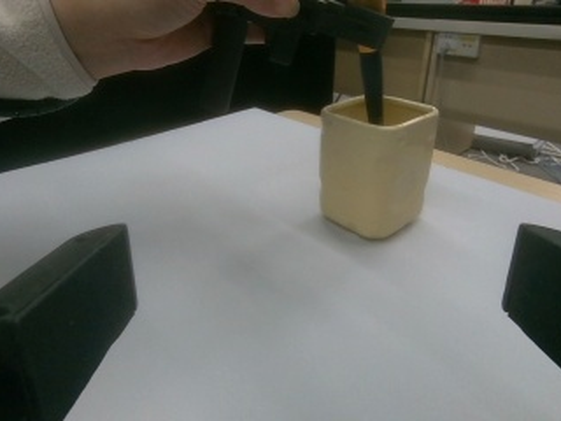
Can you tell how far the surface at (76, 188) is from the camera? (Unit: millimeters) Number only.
460
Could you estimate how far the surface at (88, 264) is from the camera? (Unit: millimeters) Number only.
71
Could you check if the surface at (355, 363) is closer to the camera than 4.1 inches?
No.
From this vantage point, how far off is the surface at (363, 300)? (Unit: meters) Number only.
0.286
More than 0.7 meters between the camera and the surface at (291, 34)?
No.
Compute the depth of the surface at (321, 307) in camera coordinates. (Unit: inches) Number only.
11.1
